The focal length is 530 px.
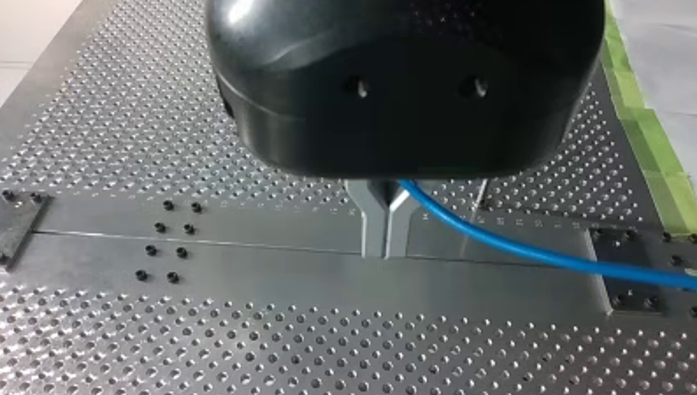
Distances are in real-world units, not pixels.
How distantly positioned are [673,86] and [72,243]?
78.7 cm

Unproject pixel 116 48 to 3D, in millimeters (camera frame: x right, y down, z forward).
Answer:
(-330, -212, 771)

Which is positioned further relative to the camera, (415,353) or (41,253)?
(41,253)

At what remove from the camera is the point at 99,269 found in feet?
1.698

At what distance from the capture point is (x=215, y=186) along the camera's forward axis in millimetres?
596

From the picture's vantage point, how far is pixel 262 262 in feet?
1.734

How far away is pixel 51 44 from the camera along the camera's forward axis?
0.772m

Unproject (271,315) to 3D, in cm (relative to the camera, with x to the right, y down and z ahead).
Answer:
(-7.1, 10.8, 48.8)

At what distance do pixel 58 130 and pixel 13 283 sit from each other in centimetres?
22.1

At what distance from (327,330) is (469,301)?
139 millimetres

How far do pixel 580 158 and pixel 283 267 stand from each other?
0.378 metres

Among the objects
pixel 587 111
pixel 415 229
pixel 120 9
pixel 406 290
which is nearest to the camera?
pixel 406 290

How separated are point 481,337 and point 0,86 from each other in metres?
0.778

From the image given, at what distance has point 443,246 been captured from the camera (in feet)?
1.797

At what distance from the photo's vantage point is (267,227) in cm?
55.9

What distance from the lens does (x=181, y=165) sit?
0.616m

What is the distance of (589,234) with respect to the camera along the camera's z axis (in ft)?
1.837

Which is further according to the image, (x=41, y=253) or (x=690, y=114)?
(x=690, y=114)

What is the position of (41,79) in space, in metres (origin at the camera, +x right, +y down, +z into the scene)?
(-0.408, -0.156, 0.716)

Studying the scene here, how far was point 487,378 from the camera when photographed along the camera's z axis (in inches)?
17.85

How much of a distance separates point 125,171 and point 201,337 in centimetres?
24.0

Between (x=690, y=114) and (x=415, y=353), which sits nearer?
(x=415, y=353)

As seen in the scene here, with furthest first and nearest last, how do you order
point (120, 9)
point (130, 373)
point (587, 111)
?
point (120, 9)
point (587, 111)
point (130, 373)
